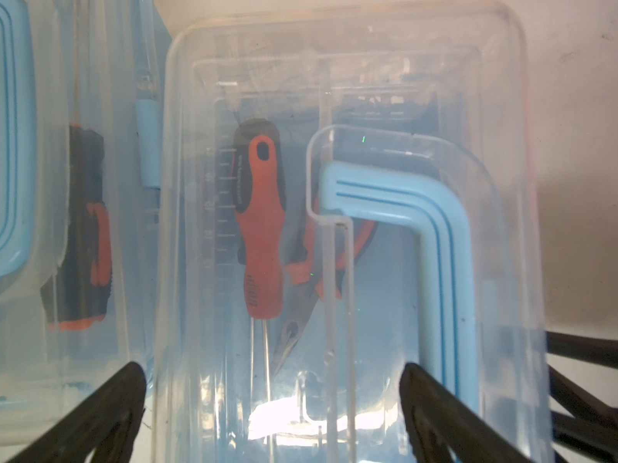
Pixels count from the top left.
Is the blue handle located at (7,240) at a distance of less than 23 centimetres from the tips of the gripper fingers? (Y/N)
Y
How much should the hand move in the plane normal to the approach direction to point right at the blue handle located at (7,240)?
left: 10.9 centimetres, up: 3.7 centimetres
